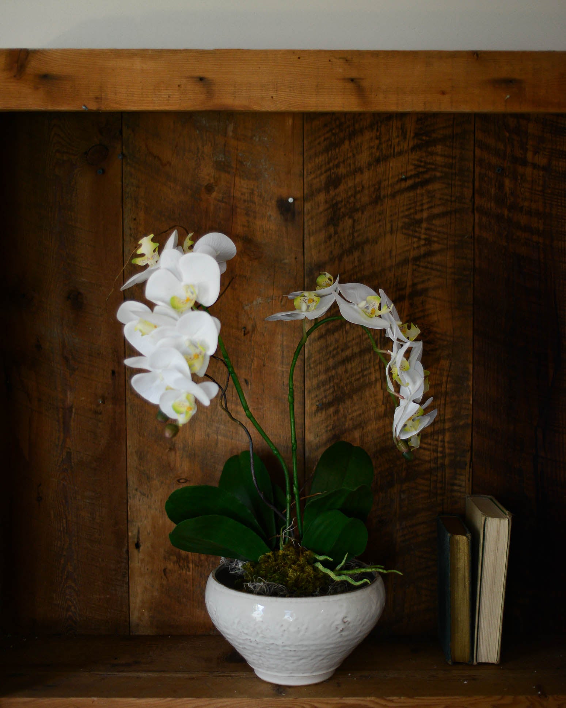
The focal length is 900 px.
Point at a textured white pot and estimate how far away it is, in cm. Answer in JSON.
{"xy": [294, 629], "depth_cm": 105.7}
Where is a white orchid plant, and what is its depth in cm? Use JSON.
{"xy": [244, 474], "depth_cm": 119.6}
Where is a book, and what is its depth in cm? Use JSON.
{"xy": [488, 572], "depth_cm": 113.0}
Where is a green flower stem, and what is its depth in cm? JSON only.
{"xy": [292, 411], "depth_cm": 116.5}
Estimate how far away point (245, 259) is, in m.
1.259
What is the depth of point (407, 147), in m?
1.257
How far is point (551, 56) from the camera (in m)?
1.141
